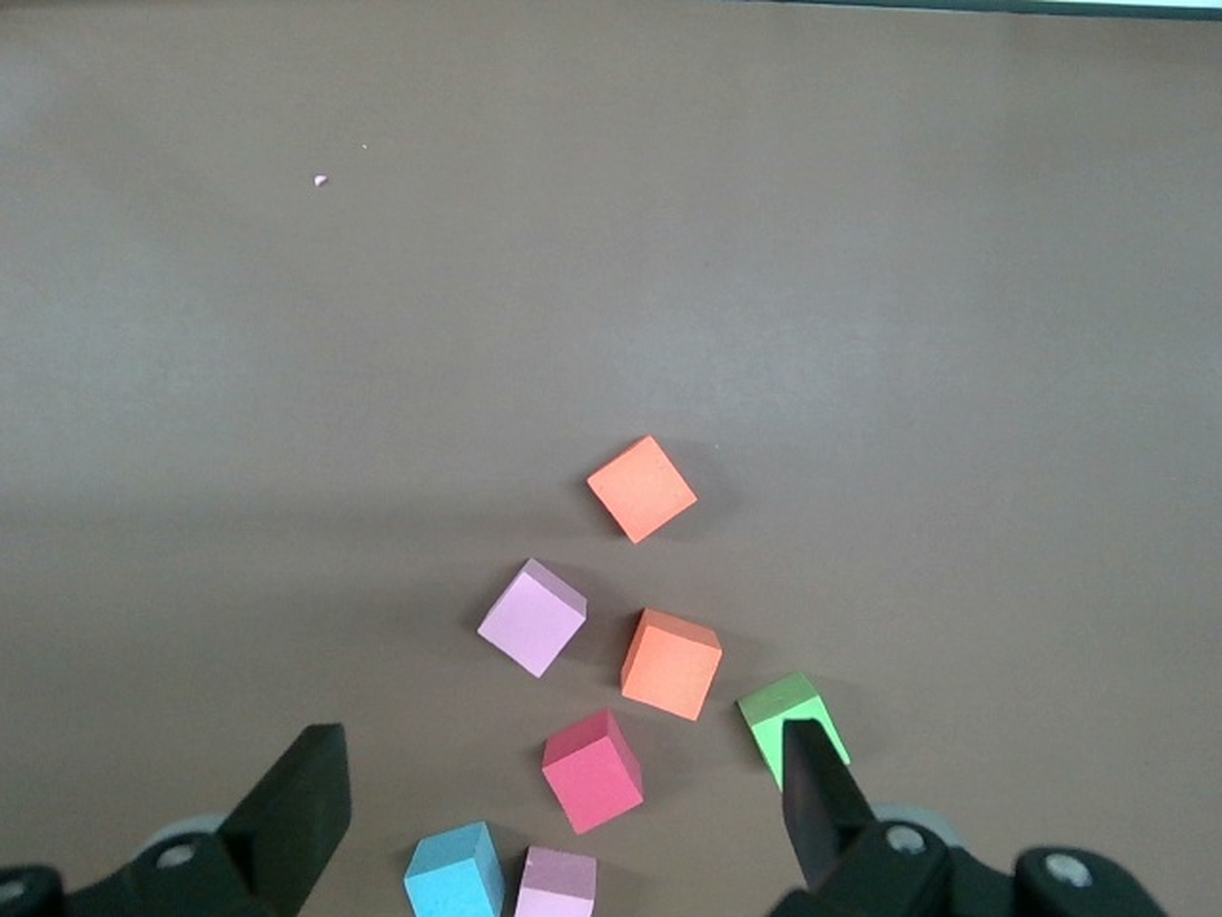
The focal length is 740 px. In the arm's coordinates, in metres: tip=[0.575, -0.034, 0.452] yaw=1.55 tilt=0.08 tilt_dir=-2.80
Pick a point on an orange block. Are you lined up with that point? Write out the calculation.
Orange block: pixel (673, 660)
Spot straight below the gripper: (614, 512)
Gap right in the image ≈ 0.044 m
Gap up in the image ≈ -0.106 m
Image right, in the arm's axes = (cos(yaw), sin(yaw)) = (cos(1.55), sin(1.55)) = (0.021, 1.000)
Image up, in the arm's axes = (-sin(yaw), cos(yaw)) = (-1.000, 0.021)
Move = gap right × image right + gap up × image up = 0.044 × (0.021, 1.000) + (-0.106) × (-1.000, 0.021) = (0.107, 0.042) m
New position = tip + move = (0.575, -0.034) + (0.107, 0.042) = (0.682, 0.008) m
Distance to move = √(0.107² + 0.042²) = 0.115 m
Lined up (within 0.02 m)? 0.115 ≥ 0.02, so no
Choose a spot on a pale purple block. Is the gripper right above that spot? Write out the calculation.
Pale purple block: pixel (537, 616)
Spot straight below the gripper: (614, 512)
Gap right in the image ≈ -0.057 m
Gap up in the image ≈ -0.071 m
Image right, in the arm's axes = (cos(yaw), sin(yaw)) = (cos(1.55), sin(1.55)) = (0.021, 1.000)
Image up, in the arm's axes = (-sin(yaw), cos(yaw)) = (-1.000, 0.021)
Move = gap right × image right + gap up × image up = -0.057 × (0.021, 1.000) + (-0.071) × (-1.000, 0.021) = (0.070, -0.058) m
New position = tip + move = (0.575, -0.034) + (0.070, -0.058) = (0.645, -0.092) m
Distance to move = √(0.070² + (-0.058)²) = 0.091 m
Lined up (within 0.02 m)? 0.091 ≥ 0.02, so no
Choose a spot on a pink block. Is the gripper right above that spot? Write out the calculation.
Pink block: pixel (592, 768)
Spot straight below the gripper: (614, 512)
Gap right in the image ≈ -0.018 m
Gap up in the image ≈ -0.193 m
Image right, in the arm's axes = (cos(yaw), sin(yaw)) = (cos(1.55), sin(1.55)) = (0.021, 1.000)
Image up, in the arm's axes = (-sin(yaw), cos(yaw)) = (-1.000, 0.021)
Move = gap right × image right + gap up × image up = -0.018 × (0.021, 1.000) + (-0.193) × (-1.000, 0.021) = (0.193, -0.022) m
New position = tip + move = (0.575, -0.034) + (0.193, -0.022) = (0.768, -0.056) m
Distance to move = √(0.193² + (-0.022)²) = 0.194 m
Lined up (within 0.02 m)? 0.194 ≥ 0.02, so no
